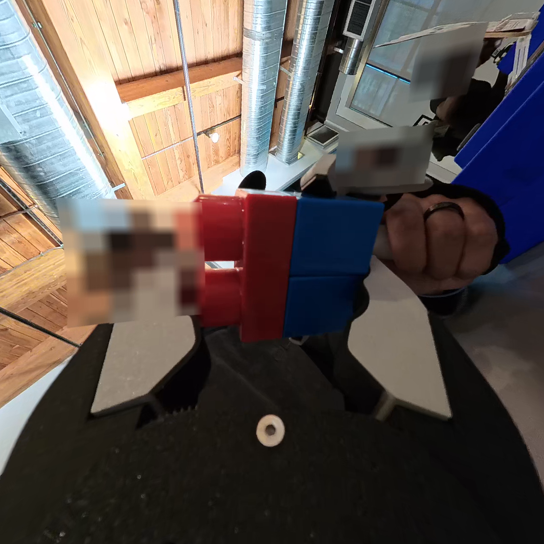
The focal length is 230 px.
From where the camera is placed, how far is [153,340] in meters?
0.074

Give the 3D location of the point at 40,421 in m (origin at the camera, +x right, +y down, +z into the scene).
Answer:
(-0.054, 0.035, 0.055)

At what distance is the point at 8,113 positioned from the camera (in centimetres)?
114.8

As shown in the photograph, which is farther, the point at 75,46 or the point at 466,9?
the point at 466,9

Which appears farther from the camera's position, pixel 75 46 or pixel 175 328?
pixel 75 46

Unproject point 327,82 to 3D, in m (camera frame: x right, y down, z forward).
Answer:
(1.049, -3.585, 4.332)

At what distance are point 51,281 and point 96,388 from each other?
3.293 m

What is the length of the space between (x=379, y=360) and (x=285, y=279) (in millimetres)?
44

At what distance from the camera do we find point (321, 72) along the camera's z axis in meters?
3.574

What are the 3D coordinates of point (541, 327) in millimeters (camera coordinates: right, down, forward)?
(194, 40, 166)

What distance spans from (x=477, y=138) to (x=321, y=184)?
0.415 metres

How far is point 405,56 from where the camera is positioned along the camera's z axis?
3846 millimetres

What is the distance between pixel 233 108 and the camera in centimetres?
333.7

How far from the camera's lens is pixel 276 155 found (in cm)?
402.7

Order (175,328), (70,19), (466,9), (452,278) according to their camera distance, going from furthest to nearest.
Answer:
1. (466,9)
2. (70,19)
3. (452,278)
4. (175,328)

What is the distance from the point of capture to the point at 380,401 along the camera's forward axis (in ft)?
0.203

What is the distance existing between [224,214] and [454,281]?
7.12 inches

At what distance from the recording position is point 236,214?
0.085 meters

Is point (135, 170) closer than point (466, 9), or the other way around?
point (135, 170)

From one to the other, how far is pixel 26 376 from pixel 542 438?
14.529ft

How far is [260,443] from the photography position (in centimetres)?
4.8

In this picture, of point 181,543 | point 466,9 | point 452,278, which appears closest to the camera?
point 181,543

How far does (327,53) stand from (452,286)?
17.143 feet
